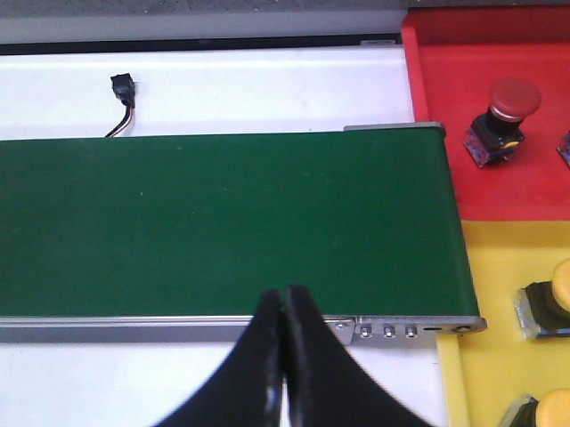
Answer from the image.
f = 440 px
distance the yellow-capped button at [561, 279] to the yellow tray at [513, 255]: 86 millimeters
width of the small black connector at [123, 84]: 22 millimeters
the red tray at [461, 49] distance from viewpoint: 474 millimeters
